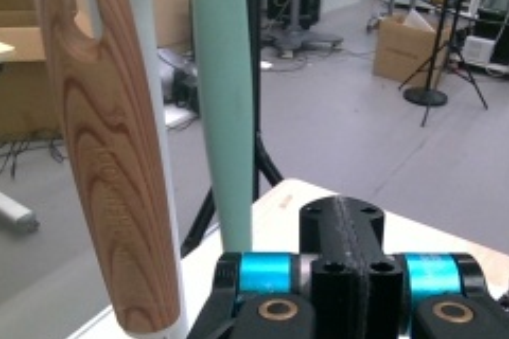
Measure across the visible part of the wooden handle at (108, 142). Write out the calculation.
Real size ≈ 2.2 cm
Endpoints: (67, 151), (155, 133)
Size in pixels = sqrt((155 - 67)^2 + (151 - 133)^2) = 90 px
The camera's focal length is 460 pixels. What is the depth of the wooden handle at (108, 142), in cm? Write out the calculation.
Distance = focal length * real size / size in pixels = 460 * 2.2 / 90 = 11.2 cm
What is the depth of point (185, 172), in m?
2.011
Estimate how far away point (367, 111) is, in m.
2.660
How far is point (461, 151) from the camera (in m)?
2.294
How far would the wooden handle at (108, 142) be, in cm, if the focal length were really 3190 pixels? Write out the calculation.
Distance = focal length * real size / size in pixels = 3190 * 2.2 / 90 = 78.0 cm
